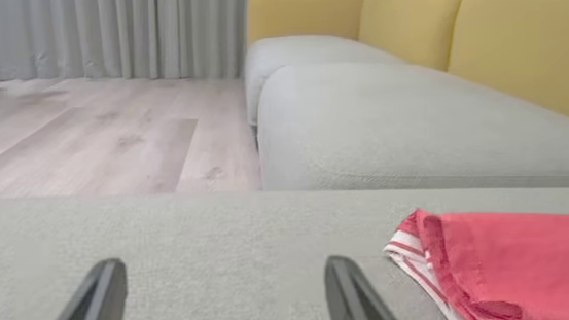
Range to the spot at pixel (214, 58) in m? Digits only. 3.74
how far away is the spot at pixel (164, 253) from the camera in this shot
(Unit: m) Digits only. 0.35
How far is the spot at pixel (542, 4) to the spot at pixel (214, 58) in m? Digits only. 2.75
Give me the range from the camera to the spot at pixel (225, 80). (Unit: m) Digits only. 3.65
